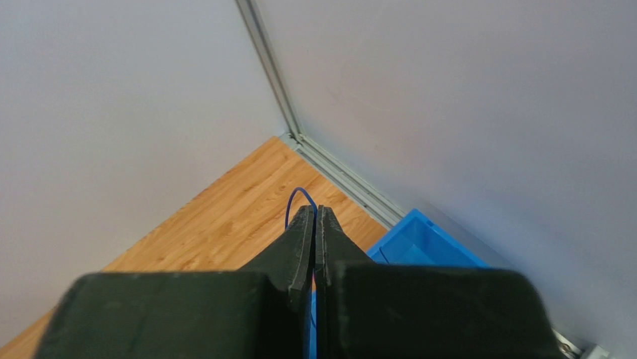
Operator: Need to know how much deeper point (x=618, y=306) is than point (x=513, y=65). In inches, please. Number only.
Robot: 3.9
Operator: How much distance separates the camera from point (x=82, y=184)? In inches, please. Number only.
Robot: 23.7
Operator: Determine the distance from point (x=513, y=65) to point (x=459, y=245). In inches, please. Number only.
Robot: 11.2
Operator: Please determine whether point (x=93, y=37) is closer to the camera than point (x=151, y=160). Return a boolean.
Robot: true
Operator: Of point (x=459, y=245) and point (x=425, y=251), which has the smaller depth?
Robot: point (x=459, y=245)
